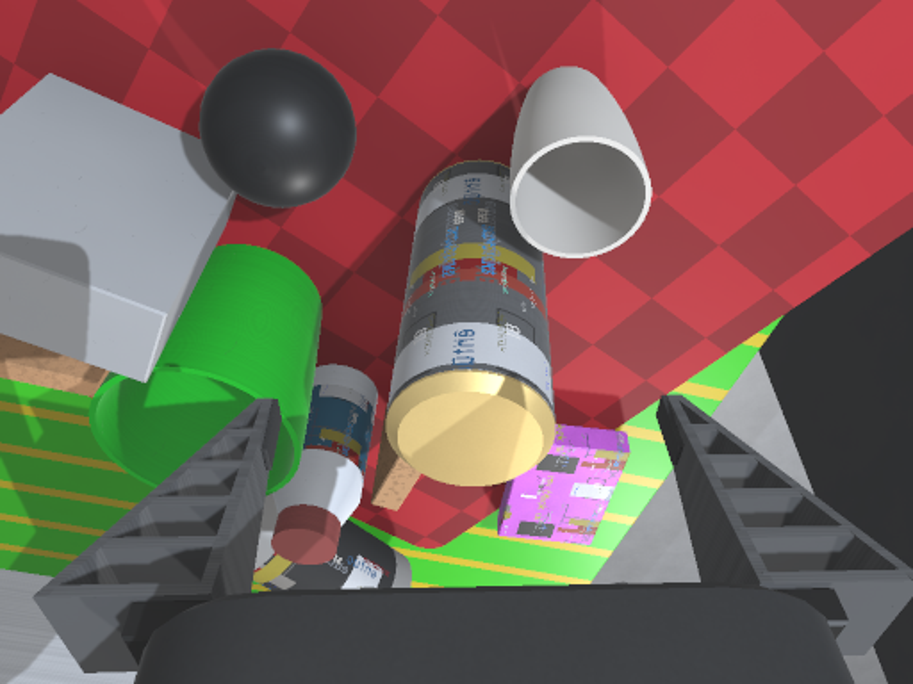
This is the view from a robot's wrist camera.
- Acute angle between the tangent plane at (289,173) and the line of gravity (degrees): 69
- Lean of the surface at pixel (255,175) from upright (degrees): 80
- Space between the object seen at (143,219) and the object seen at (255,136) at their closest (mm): 9
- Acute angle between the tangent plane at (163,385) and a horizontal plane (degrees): 85
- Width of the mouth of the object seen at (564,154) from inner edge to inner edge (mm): 42
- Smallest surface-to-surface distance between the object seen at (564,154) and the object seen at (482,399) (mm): 9
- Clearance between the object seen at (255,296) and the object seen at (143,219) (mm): 4
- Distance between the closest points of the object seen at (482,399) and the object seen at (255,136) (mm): 35
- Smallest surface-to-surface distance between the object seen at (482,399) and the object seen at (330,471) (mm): 94
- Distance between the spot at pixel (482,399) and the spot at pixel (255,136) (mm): 119
